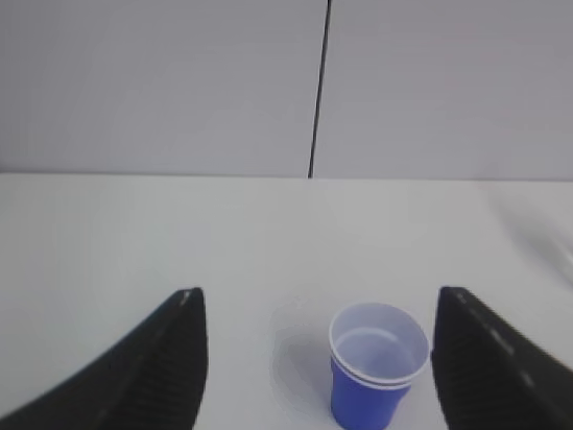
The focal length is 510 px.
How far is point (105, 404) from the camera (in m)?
0.07
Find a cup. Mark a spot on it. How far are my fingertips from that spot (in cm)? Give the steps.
Where the fingertips would meet: at (321, 324), depth ≈ 12.0 cm
Cup: at (375, 382), depth ≈ 33.7 cm
Ahead = object depth − fingertip depth = 33.7 − 12.0 = 21.7 cm
Right of the fingertips ≈ 3.9 cm
Down from the fingertips ≈ 9.4 cm
Distance = √(ahead² + right² + down²) = √(21.7² + 3.9² + 9.4²) = 24.0 cm
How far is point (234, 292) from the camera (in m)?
0.50
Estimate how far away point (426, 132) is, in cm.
65.4
